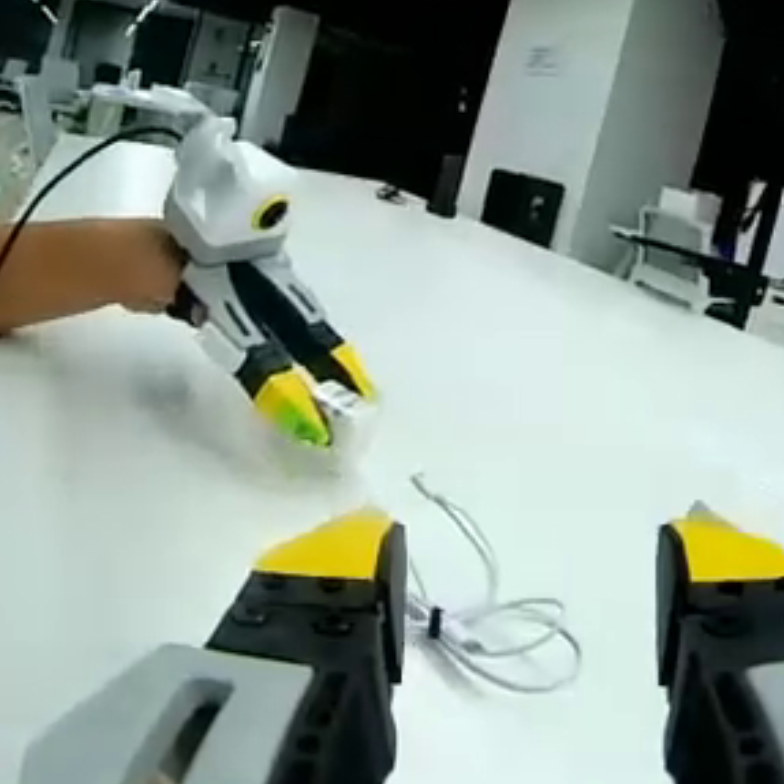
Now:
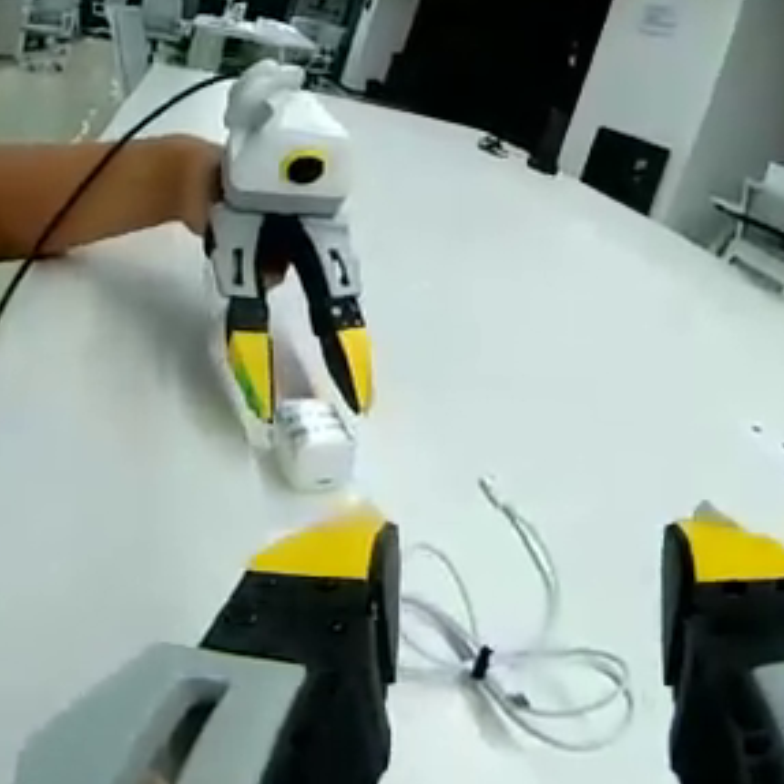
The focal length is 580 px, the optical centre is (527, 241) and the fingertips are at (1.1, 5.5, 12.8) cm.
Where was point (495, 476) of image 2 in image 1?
[425, 473]
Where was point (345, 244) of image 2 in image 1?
[295, 278]
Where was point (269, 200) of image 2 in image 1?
[230, 251]
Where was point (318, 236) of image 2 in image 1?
[272, 274]
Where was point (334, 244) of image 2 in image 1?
[287, 279]
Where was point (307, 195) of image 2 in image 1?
[265, 238]
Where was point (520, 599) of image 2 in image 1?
[464, 574]
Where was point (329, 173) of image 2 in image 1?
[289, 214]
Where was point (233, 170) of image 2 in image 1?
[202, 228]
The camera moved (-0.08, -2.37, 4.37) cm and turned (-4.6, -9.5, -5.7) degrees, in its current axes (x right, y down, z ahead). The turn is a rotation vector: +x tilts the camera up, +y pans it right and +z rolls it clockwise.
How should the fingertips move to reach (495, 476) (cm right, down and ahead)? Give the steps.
Match in image 1: (425, 473)
Lens distortion: large, but it has little effect on this depth
Without the rotation = (425, 473) rotated by (4.6, 9.5, 5.7) degrees = (504, 411)
Shift in y = 411 - 476 = -65 px
Pixels from centre = 411 - 241 = 170 px
Depth = (focal length * move down - pixels from centre * move ahead) / shift = (580 * (-2.37) - 170 * 4.37) / (-65) = (-1374.6 - 742.9) / (-65) = -2117.5 / (-65) = 32.6 cm
Right of the camera ~ -1.9 cm
Down from the camera ~ 14.0 cm
Offset = (right, down, depth) - fingertips = (-1.9, 14.0, 32.6) - (1.1, 5.5, 12.8) = (-3.0, 8.5, 19.8) cm
Between the fingers? no
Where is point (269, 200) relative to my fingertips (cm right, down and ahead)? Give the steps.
Match in image 1: (230, 251)
Lens distortion: too large to triangulate
Depth ~ 32.2 cm
Right of the camera ~ -15.4 cm
Down from the camera ~ -2.5 cm
Offset = (right, down, depth) - fingertips = (-15.4, -2.5, 32.2) - (1.1, 5.5, 12.8) = (-16.5, -8.0, 19.4) cm
Between the fingers? no
